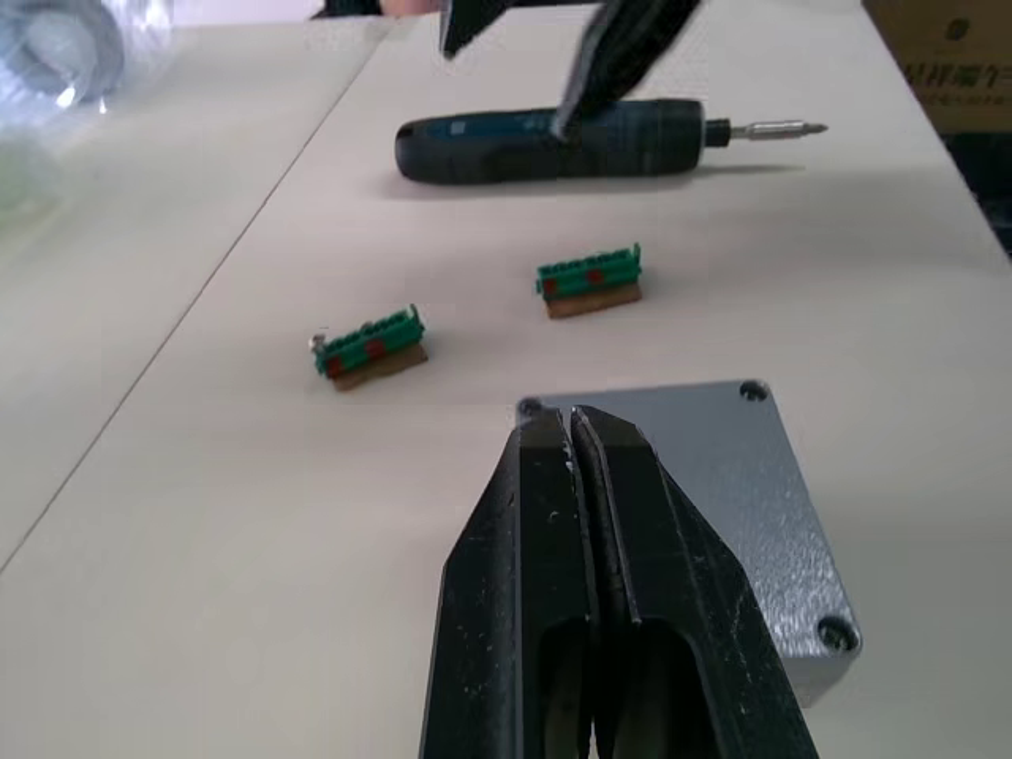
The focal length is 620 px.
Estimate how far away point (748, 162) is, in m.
0.350
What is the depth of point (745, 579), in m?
0.063
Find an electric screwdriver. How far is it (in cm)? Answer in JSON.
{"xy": [641, 138], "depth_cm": 33.0}
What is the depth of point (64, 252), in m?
0.372
